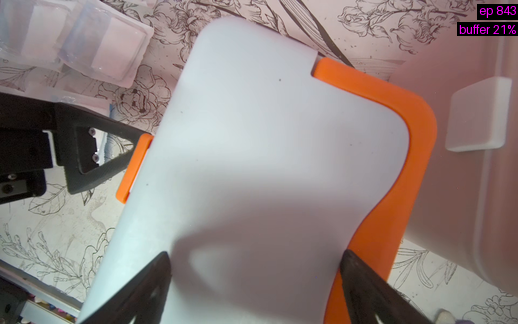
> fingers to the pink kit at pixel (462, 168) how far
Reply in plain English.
roughly 17.0 cm
